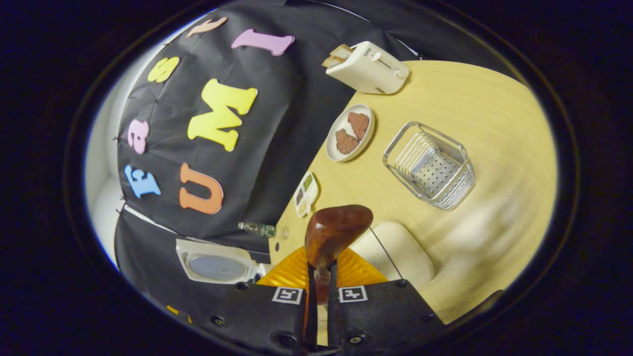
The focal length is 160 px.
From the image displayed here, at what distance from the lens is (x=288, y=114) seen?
2.101 feet

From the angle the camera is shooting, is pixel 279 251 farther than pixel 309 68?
Yes

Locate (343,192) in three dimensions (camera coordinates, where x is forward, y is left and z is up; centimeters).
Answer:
(41.6, -6.7, -3.3)

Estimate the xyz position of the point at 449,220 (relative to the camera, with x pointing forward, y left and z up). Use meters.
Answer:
(0.160, -0.186, -0.064)

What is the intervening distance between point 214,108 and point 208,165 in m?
0.33

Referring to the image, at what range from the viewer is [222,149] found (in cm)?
66.0

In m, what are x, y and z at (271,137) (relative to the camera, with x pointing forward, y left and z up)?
(0.681, 0.214, 0.229)

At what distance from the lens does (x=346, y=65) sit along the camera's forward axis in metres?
0.26

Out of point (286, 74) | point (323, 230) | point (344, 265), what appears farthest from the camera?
point (286, 74)

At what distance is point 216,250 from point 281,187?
535mm

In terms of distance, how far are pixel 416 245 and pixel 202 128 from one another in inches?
35.91

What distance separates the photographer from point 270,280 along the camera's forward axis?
0.08 m

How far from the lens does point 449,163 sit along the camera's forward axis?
17.7 centimetres

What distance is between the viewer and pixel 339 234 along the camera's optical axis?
0.07 m

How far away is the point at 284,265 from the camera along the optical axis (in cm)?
9.6

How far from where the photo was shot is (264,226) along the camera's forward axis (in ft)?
2.02

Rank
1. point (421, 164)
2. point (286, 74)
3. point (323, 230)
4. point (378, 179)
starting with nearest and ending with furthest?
point (323, 230)
point (421, 164)
point (378, 179)
point (286, 74)

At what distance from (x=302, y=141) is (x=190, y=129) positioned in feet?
1.98

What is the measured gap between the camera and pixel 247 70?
0.49 meters

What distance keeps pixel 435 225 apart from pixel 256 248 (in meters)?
1.14

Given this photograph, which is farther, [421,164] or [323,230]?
[421,164]

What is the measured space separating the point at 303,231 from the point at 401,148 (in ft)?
1.43

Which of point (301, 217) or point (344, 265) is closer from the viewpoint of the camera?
point (344, 265)
